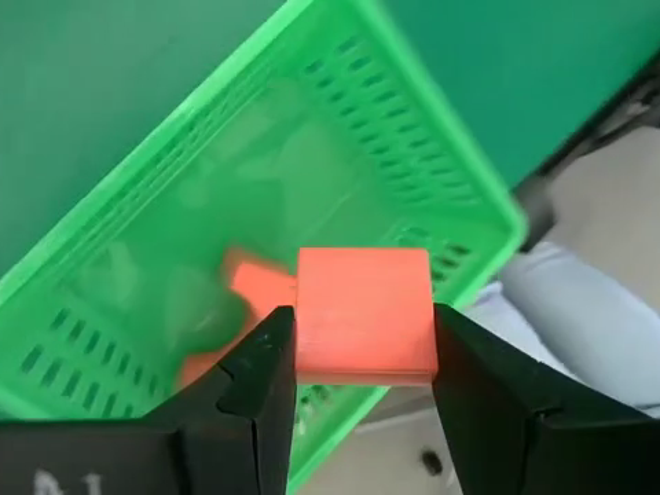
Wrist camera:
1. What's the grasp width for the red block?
2.9 cm.
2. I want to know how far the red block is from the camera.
9.8 cm.
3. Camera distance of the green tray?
17.4 cm.
